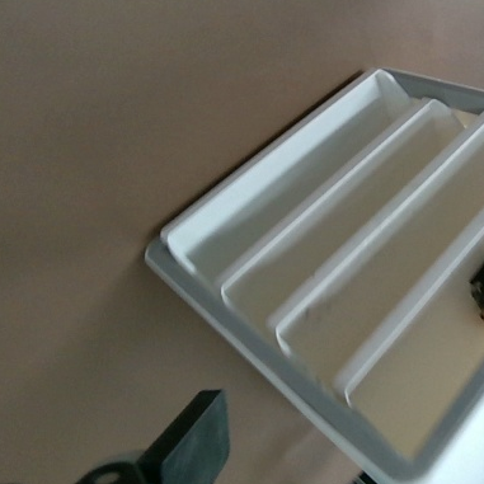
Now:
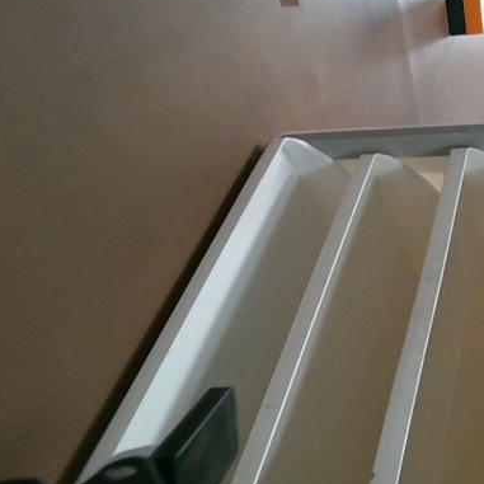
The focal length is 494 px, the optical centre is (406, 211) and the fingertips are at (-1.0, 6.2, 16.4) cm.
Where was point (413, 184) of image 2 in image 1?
[454, 131]
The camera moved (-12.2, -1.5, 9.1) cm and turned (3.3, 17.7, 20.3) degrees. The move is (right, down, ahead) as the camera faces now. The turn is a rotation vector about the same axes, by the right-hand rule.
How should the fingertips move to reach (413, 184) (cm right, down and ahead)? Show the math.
Match in image 1: (454, 131)
Lens distortion: small
With the camera's turn undone = (454, 131) rotated by (-3.3, -17.7, -20.3) degrees = (276, 173)
Parallax in x = 276 - 413 = -137 px
Pixels from centre = 276 - 406 = -130 px
Depth = (focal length * move right - pixels from centre * move ahead) / parallax = (494 * (-12.2) - (-130) * 9.1) / (-137) = (-6026.8 - (-1183)) / (-137) = -4843.8 / (-137) = 35.4 cm
Right of the camera = (x - centre x) * depth / focal length = (413 - 406) * 35.4 / 494 = 0.5 cm
Down from the camera = (y - centre y) * depth / focal length = (184 - 211) * 35.4 / 494 = -1.9 cm
Offset = (right, down, depth) - fingertips = (0.5, -1.9, 35.4) - (-1.0, 6.2, 16.4) = (1.5, -8.1, 19.0) cm
Would closing now pinch that exact spot? no
